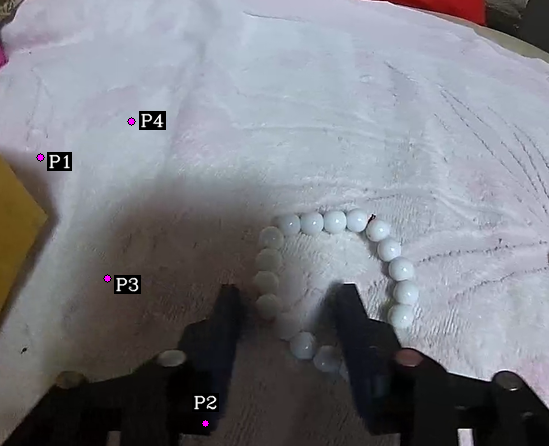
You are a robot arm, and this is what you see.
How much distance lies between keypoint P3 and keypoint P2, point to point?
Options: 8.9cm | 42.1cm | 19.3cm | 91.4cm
8.9cm
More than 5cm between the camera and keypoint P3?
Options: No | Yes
Yes
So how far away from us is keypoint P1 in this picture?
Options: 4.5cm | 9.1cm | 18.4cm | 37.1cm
18.4cm
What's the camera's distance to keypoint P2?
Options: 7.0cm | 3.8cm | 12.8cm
7.0cm
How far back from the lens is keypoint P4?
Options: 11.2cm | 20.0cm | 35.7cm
20.0cm
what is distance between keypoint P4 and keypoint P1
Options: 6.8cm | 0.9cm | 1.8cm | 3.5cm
6.8cm
